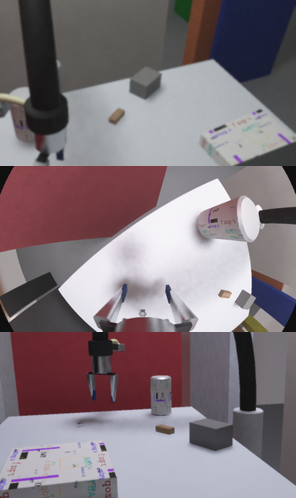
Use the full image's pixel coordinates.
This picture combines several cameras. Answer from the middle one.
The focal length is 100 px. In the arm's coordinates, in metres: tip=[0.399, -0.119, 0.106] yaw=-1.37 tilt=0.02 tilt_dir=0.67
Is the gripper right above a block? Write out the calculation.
Block: at (225, 293)
Spot straight below the gripper: (146, 275)
Offset right in the image ≈ 0.232 m
Offset up in the image ≈ -0.068 m
Image right, in the arm's axes = (cos(yaw), sin(yaw)) = (cos(-1.37), sin(-1.37)) = (0.199, -0.980)
Image up, in the arm's axes = (-sin(yaw), cos(yaw)) = (0.980, 0.199)
Move = offset right * image right + offset up * image up = 0.232 * (0.199, -0.980) + (-0.068) * (0.980, 0.199) = (-0.020, -0.241) m
New position = tip + move = (0.399, -0.119) + (-0.020, -0.241) = (0.379, -0.360) m
Distance to move = sqrt((-0.020)^2 + (-0.241)^2) = 0.242 m
Lined up (within 0.02 m)? 0.242 >= 0.02, so no
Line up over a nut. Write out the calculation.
Nut: at (142, 314)
Spot straight below the gripper: (146, 275)
Offset right in the image ≈ -0.009 m
Offset up in the image ≈ -0.119 m
Image right, in the arm's axes = (cos(yaw), sin(yaw)) = (cos(-1.37), sin(-1.37)) = (0.199, -0.980)
Image up, in the arm's axes = (-sin(yaw), cos(yaw)) = (0.980, 0.199)
Move = offset right * image right + offset up * image up = -0.009 * (0.199, -0.980) + (-0.119) * (0.980, 0.199) = (-0.118, -0.015) m
New position = tip + move = (0.399, -0.119) + (-0.118, -0.015) = (0.281, -0.134) m
Distance to move = sqrt((-0.118)^2 + (-0.015)^2) = 0.119 m
Lined up before the move (within 0.02 m)? 0.119 >= 0.02, so no
